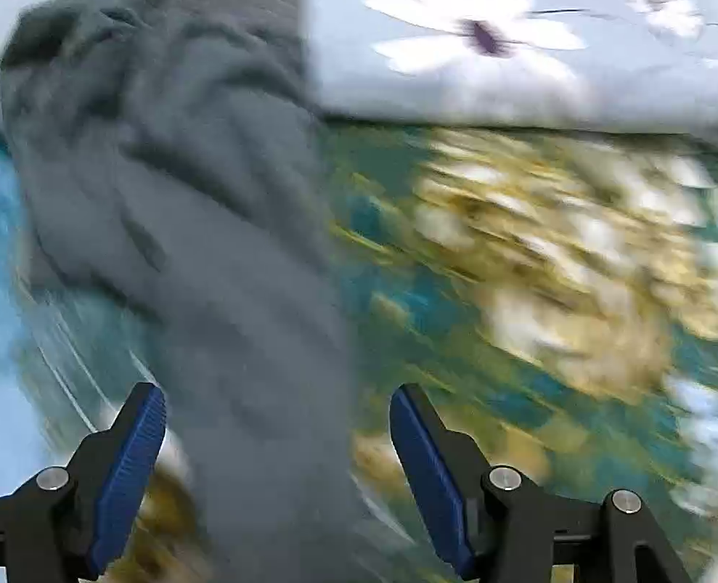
Out of point column 78, row 507 and point column 476, row 25, which one is the farther away?

point column 476, row 25

Out of point column 644, row 388 and point column 106, row 418, which one is the farther away?

point column 644, row 388

Out of point column 245, row 497 and point column 226, row 94, which one is the farther away?

point column 226, row 94

How distant is point column 245, row 497 from point column 78, row 507? Answer in cm.

18 cm

How much is the distance from point column 226, row 94 to point column 386, row 337? Answer in cm.

19 cm

So how far away from us is point column 386, row 337 in this picture? Answer in cm.

28 cm

What is the true 3D distance from point column 644, row 388 to point column 106, row 418? Answer in cm.

38 cm

